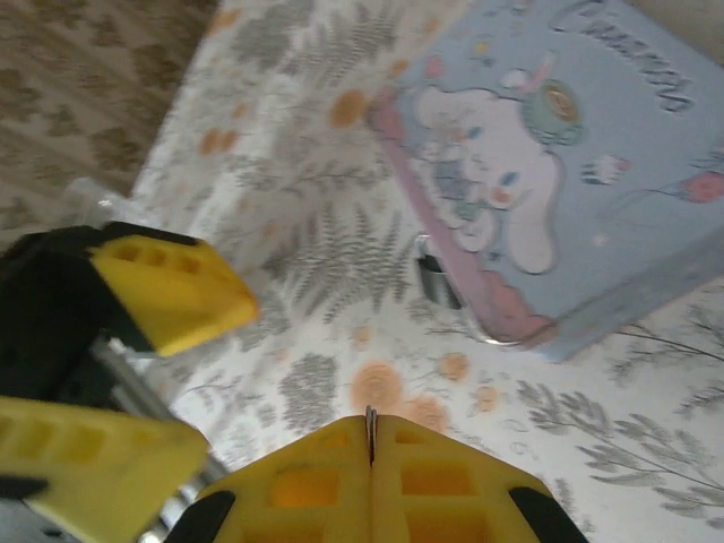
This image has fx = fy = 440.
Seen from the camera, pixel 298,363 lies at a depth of 0.341 m.
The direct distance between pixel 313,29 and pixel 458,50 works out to 0.290 m.
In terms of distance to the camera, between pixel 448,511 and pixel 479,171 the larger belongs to pixel 479,171.
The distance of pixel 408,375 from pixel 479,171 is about 0.138 m.
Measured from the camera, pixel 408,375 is 0.283 m away.
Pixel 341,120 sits 0.399 m from the camera.
